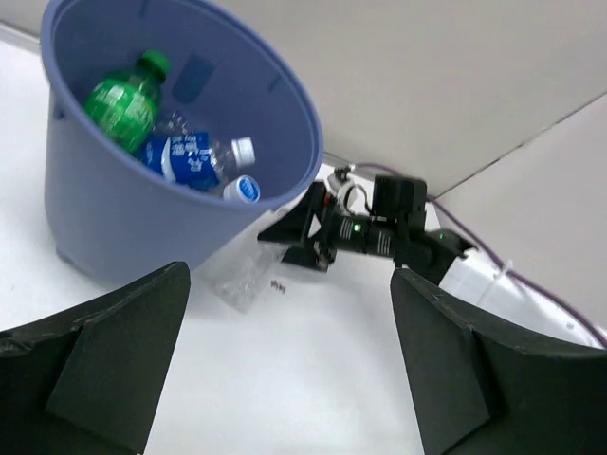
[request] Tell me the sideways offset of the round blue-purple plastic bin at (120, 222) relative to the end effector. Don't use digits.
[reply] Fourteen centimetres left
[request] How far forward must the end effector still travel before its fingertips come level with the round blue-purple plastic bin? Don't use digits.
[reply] Eleven centimetres
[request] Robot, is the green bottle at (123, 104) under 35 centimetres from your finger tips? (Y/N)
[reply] Y
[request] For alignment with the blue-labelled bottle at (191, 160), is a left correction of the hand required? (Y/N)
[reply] Y
